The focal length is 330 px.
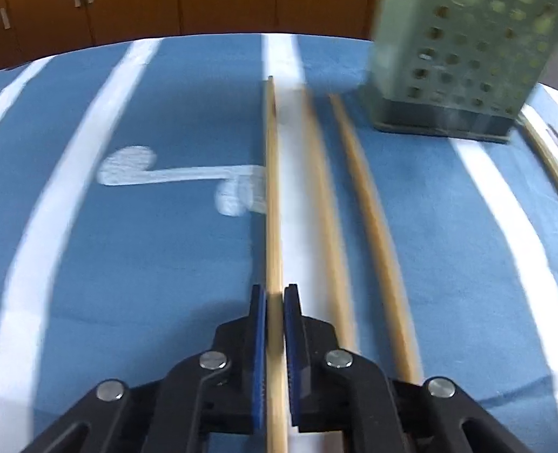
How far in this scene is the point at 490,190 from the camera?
7.21 inches

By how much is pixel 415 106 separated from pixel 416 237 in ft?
0.309

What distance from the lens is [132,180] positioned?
16.8cm

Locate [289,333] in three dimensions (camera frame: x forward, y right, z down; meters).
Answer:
(0.095, 0.003, 0.032)

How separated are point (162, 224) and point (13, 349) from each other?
0.097 meters

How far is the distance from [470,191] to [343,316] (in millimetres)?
121

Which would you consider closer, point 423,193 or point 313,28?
point 423,193

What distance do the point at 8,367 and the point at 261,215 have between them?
14.3cm

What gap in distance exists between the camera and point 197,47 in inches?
10.56

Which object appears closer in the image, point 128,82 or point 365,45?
point 128,82

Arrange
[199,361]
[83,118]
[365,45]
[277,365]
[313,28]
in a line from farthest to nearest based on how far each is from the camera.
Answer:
[313,28], [365,45], [83,118], [277,365], [199,361]

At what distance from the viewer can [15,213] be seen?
0.149 meters

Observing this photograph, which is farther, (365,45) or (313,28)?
(313,28)

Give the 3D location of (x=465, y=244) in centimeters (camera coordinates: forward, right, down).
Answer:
(15.6, 9.9, 1.0)

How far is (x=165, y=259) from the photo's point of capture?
0.141 meters

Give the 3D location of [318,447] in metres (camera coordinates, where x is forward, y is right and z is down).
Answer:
(0.099, 0.014, 0.079)

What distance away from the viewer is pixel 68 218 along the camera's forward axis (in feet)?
0.492

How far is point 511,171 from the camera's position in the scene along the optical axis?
0.650 feet

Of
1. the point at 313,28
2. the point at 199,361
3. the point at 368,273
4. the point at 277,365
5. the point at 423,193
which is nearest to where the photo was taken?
the point at 199,361

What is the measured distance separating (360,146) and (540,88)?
364 millimetres

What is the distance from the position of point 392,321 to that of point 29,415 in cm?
15.9

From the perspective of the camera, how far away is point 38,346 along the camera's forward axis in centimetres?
10.9

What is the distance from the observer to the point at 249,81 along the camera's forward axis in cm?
23.4
